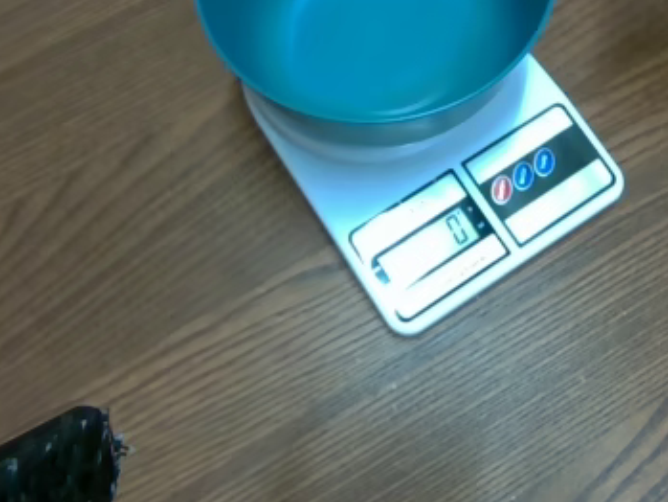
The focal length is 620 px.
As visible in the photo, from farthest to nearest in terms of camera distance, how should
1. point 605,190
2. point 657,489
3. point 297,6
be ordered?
1. point 297,6
2. point 605,190
3. point 657,489

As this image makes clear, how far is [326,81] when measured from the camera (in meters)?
0.333

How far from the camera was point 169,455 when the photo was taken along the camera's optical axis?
0.332m

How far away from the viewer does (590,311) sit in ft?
1.046

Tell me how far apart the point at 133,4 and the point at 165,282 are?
0.189 metres

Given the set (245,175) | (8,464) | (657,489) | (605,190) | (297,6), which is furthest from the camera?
(245,175)

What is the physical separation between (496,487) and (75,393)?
8.77 inches

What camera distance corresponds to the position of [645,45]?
356mm

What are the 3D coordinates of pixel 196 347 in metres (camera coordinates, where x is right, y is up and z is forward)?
(-0.071, -0.051, 0.345)

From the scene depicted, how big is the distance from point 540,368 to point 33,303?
0.277 meters

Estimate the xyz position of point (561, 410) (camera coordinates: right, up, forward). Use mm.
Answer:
(116, -82, 308)

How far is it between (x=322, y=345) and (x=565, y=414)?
0.130 meters

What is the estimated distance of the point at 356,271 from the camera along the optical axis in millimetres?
324

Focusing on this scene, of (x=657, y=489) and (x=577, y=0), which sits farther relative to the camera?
(x=577, y=0)

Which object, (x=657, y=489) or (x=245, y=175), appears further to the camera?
(x=245, y=175)

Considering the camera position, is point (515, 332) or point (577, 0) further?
point (577, 0)

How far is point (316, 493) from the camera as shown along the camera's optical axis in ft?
1.038

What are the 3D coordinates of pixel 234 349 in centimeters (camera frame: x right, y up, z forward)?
(-5.1, -5.2, 34.2)

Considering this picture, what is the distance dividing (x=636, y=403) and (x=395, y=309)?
13.3 cm

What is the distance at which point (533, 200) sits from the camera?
1.058ft

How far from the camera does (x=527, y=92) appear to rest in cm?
33.3

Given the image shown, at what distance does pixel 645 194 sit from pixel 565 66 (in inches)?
3.65

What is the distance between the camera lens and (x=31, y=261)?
373 millimetres
